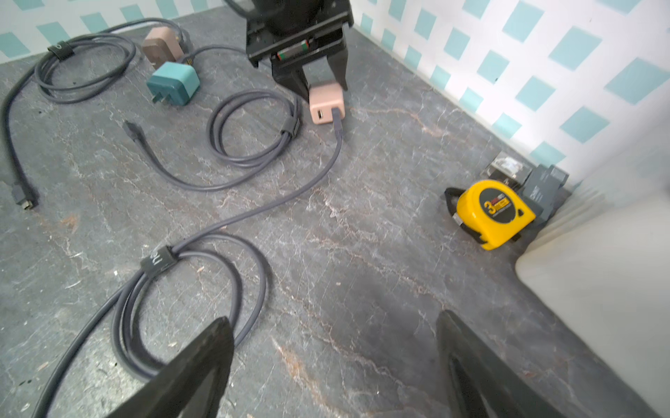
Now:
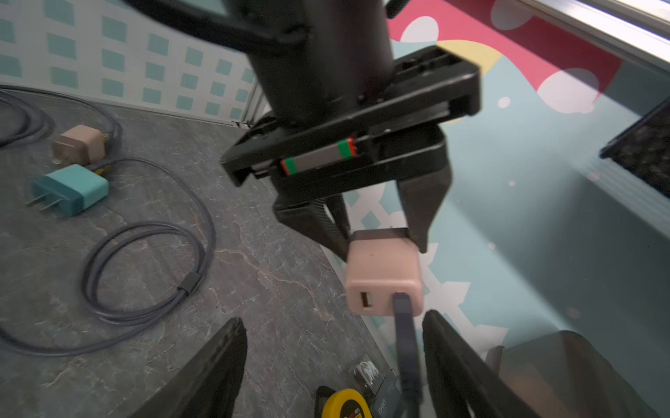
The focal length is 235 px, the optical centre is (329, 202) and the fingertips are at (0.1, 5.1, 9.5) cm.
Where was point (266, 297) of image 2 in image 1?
[365, 128]
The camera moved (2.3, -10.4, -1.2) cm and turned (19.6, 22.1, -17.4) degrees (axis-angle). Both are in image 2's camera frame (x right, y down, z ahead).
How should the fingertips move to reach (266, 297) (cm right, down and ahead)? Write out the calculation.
Match in image 1: (365, 128)
Lens distortion: small, but non-square pixels can throw off triangulation
Depth ≈ 31.7 cm
Right of the camera ≈ -8.6 cm
Down from the camera ≈ 12.0 cm
From the fingertips = (right, down, depth) − fingertips = (-8.6, 12.0, 31.7) − (0.1, 5.1, 9.5) = (-8.7, 6.9, 22.2) cm
If I closed now, would that point be between the fingertips? no
